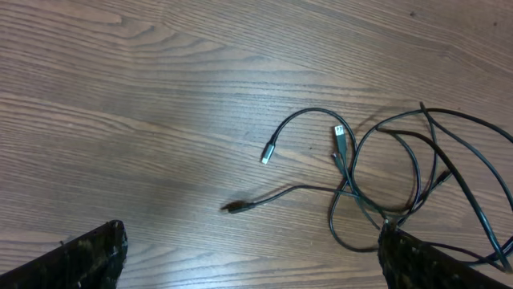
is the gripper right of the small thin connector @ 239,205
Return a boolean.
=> True
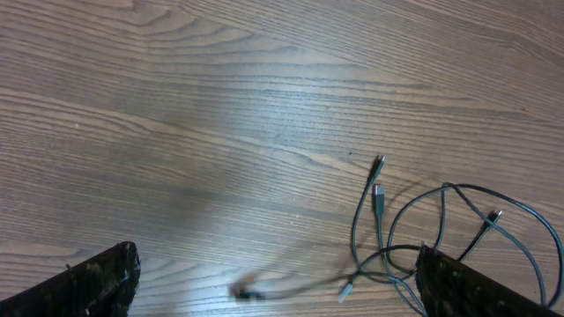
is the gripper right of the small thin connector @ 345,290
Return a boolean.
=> False
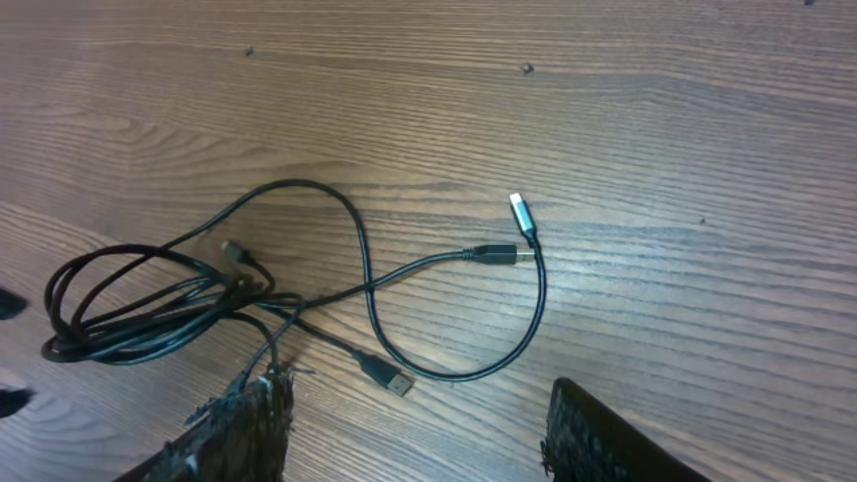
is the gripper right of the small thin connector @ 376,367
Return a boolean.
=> True
